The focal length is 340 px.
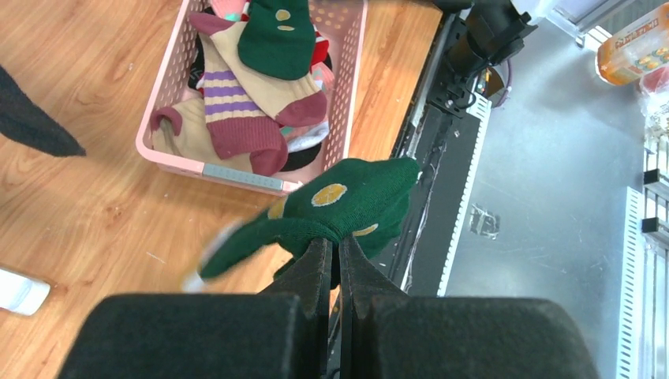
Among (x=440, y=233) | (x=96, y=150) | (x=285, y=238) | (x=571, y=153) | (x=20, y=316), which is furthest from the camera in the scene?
(x=571, y=153)

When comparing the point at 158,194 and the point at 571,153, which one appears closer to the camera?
the point at 158,194

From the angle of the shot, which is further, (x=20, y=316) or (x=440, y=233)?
(x=440, y=233)

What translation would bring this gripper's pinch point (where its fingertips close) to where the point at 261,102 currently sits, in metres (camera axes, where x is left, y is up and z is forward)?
(0.085, 0.117, 0.221)

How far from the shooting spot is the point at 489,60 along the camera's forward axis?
0.513 metres

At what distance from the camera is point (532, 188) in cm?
57.9

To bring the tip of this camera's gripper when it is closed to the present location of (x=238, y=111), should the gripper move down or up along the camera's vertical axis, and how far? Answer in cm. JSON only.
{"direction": "up", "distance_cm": 10.6}

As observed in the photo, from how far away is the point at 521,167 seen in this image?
58.1 cm

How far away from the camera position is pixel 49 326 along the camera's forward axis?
12.94 inches

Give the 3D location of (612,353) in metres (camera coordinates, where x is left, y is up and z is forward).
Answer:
(-0.443, -0.261, 0.548)

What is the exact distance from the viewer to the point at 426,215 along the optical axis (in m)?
0.495

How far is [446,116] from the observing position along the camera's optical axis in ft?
1.822

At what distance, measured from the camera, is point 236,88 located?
0.374 metres

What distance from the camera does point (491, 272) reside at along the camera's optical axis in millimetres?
508

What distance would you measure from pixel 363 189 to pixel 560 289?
0.551m

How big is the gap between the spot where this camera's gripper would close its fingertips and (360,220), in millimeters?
15

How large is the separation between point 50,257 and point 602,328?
0.773 metres

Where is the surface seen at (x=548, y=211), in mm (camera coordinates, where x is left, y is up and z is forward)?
(-356, -31, 578)

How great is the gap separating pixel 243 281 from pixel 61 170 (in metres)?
0.230

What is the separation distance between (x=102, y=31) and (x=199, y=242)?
289mm

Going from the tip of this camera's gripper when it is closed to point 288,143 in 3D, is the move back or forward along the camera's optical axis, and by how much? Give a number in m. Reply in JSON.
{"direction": "forward", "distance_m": 0.243}

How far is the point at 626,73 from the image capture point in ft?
2.268

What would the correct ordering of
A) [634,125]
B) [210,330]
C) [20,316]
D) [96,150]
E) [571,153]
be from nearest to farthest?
1. [210,330]
2. [20,316]
3. [96,150]
4. [571,153]
5. [634,125]

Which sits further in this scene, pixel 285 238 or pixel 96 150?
pixel 96 150

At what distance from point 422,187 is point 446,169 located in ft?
0.184

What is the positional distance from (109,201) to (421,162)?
1.347 feet

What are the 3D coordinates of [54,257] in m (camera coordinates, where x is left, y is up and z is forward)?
(0.292, -0.066, 0.343)
